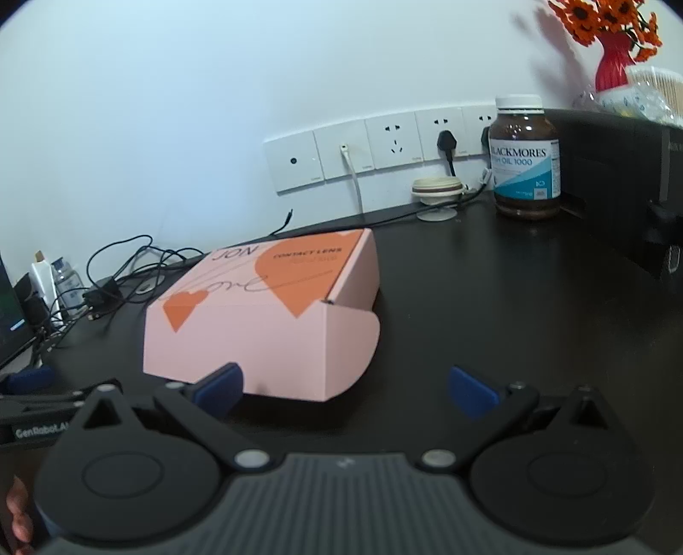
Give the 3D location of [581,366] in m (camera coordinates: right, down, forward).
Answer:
(0.153, 0.049, 0.157)

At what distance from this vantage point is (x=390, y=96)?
0.448 metres

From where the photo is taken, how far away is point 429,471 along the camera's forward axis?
54 mm

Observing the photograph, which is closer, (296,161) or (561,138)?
(561,138)

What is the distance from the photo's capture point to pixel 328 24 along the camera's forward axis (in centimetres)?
38.4

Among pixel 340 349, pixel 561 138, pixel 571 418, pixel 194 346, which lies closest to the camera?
pixel 571 418

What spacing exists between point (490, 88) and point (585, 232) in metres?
0.316

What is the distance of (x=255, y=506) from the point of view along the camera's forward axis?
0.042m

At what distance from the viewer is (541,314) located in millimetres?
210

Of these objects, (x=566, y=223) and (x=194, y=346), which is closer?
(x=194, y=346)

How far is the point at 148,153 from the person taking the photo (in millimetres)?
469

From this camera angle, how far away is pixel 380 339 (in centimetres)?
23.6

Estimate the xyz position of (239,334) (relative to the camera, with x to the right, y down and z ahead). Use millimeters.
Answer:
(-67, 29, 197)

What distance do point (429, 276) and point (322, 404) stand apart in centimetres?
16.8

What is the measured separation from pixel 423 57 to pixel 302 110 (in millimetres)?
228

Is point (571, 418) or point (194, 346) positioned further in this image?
point (194, 346)

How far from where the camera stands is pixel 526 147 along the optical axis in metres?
0.309

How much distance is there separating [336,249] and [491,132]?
28.7 cm

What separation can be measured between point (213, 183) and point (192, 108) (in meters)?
0.147

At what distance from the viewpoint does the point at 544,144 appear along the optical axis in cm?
30.0

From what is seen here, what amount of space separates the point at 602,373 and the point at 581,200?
0.989ft

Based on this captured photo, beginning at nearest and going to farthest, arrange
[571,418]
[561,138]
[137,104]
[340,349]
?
[571,418], [340,349], [561,138], [137,104]

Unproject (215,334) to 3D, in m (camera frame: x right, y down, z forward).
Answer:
(-0.088, 0.030, 0.204)
